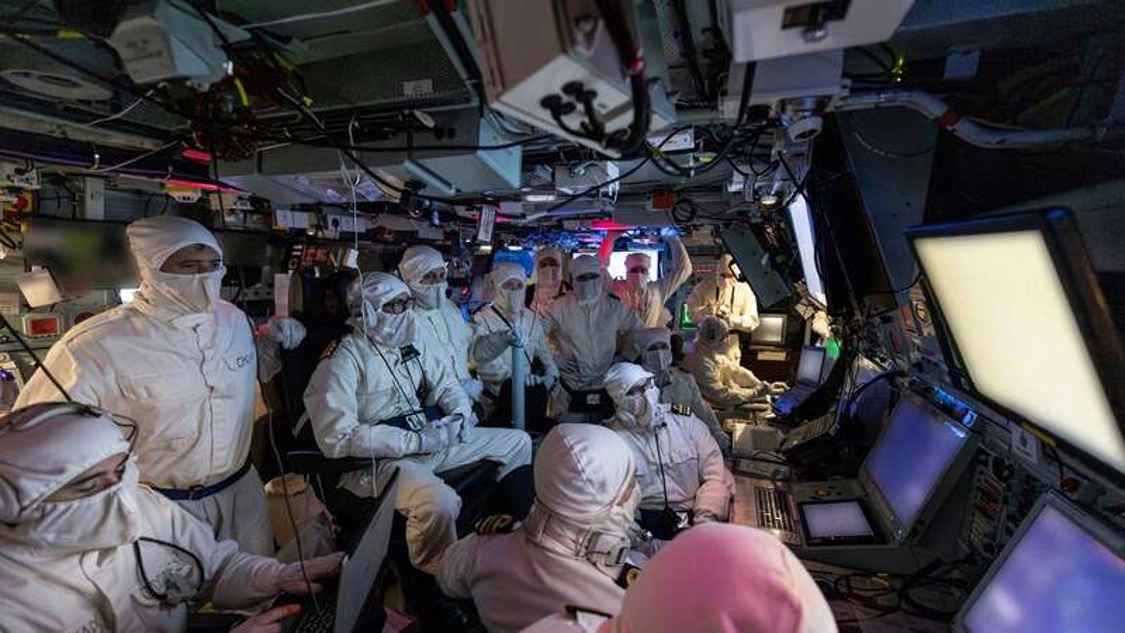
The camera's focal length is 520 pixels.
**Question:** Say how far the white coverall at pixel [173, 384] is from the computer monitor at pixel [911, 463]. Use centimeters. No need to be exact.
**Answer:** Somewhere around 199 centimeters.

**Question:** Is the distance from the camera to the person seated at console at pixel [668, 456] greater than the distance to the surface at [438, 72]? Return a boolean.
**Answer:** True

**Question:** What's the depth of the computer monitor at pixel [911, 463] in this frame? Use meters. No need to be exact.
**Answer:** The depth is 1.37 meters.

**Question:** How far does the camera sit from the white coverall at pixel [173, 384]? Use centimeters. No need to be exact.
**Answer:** Approximately 143 centimeters.

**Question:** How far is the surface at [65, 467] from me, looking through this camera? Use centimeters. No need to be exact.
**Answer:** That's 96 centimeters.

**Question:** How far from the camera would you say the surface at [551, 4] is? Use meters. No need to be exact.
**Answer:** That's 0.67 meters.

